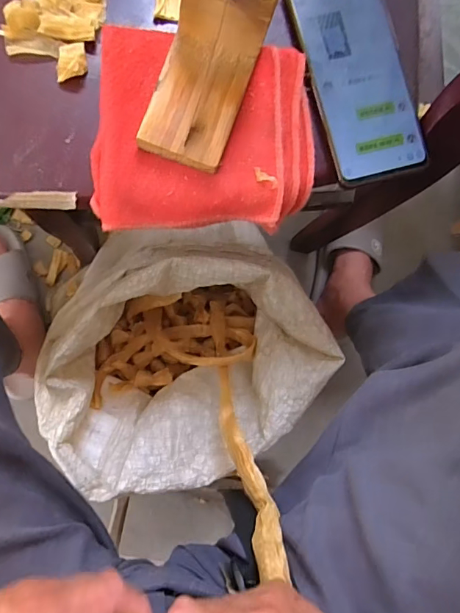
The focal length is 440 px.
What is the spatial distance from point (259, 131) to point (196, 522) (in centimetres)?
66.1

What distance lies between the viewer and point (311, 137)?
34.4cm

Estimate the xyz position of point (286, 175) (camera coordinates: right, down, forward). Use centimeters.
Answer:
(4.3, -10.0, 33.8)

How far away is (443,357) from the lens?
0.343 metres

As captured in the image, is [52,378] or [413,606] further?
[52,378]

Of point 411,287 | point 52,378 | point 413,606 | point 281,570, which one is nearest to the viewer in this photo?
point 413,606

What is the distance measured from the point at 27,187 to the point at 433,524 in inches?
14.75

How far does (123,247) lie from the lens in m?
0.611

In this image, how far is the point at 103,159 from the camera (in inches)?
12.05

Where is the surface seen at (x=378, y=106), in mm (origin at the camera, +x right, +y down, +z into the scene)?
(114, -155, 348)

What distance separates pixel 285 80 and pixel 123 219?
163 mm

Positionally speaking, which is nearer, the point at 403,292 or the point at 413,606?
the point at 413,606

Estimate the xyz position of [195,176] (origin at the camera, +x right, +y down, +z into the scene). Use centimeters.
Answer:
(-2.6, -9.6, 32.5)

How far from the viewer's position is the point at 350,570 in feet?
1.091

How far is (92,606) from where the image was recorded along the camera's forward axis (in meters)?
0.237

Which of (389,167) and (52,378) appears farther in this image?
(52,378)

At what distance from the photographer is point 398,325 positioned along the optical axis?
483mm

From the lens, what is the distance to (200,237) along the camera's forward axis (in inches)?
23.59

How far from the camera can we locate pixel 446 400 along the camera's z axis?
1.101 feet

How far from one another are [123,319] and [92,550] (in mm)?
318

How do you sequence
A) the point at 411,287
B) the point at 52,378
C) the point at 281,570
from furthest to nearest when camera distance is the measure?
the point at 411,287 > the point at 52,378 > the point at 281,570

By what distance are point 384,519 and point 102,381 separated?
386 millimetres

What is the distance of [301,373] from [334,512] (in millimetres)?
193
